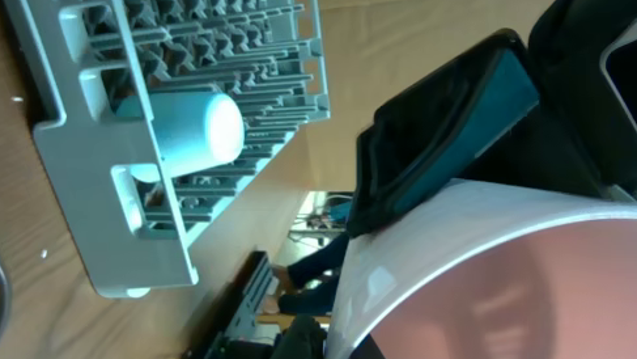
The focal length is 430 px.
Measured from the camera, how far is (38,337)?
321mm

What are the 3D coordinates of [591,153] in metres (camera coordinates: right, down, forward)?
(0.098, -0.009, 0.150)

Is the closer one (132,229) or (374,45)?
(132,229)

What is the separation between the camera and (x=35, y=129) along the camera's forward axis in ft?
1.034

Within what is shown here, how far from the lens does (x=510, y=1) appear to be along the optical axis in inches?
29.23

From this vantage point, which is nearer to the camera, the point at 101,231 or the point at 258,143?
the point at 101,231

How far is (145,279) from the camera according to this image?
1.174 feet

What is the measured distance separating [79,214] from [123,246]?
0.143ft

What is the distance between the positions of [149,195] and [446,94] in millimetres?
270

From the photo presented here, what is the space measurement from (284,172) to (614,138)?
71.4 cm

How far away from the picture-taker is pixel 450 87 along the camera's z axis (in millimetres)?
138

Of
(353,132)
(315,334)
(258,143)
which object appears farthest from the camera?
(353,132)

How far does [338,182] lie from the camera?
999 mm

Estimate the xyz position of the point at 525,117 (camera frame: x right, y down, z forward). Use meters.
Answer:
(0.073, -0.022, 0.149)

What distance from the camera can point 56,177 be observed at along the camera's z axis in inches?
13.01

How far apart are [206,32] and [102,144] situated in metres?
0.238

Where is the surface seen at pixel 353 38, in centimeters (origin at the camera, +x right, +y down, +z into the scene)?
(7.0, -27.8, 84.5)

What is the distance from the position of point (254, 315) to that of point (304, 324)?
0.599m

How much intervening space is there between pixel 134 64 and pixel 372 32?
0.627 m

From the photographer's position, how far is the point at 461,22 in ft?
2.557

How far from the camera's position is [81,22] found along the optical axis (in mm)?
285

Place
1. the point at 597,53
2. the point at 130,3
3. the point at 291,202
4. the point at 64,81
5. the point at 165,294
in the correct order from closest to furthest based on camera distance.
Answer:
the point at 597,53
the point at 64,81
the point at 130,3
the point at 165,294
the point at 291,202

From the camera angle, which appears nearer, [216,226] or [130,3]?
[130,3]
